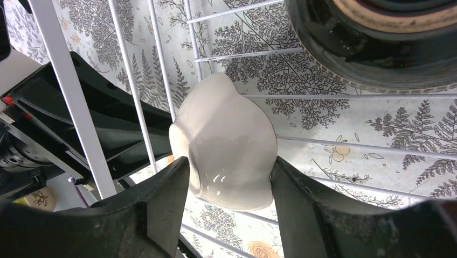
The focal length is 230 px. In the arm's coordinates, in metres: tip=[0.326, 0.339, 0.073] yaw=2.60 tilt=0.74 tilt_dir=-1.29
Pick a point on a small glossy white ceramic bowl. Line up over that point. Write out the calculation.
Small glossy white ceramic bowl: at (223, 140)
Spot straight below the gripper: (229, 160)
Error right in the image ≈ 0.005 m (as if seen from straight overhead; perspective puts the point's pixel left of the landing spot)
Error up in the image ≈ 0.021 m
Image right, in the arm's axes = (cos(yaw), sin(yaw)) = (cos(2.60), sin(2.60)) = (-0.857, 0.516)
Image up, in the arm's axes = (-sin(yaw), cos(yaw)) = (-0.516, -0.857)
Move = error right × image right + error up × image up = 0.005 × (-0.857, 0.516) + 0.021 × (-0.516, -0.857) = (-0.015, -0.015) m
Target = tip + move = (0.326, 0.339) + (-0.015, -0.015) = (0.311, 0.324) m
Length of the move = √((-0.015)² + (-0.015)²) = 0.021 m
Lined up to begin with (within 0.02 m)? 0.021 ≥ 0.02, so no
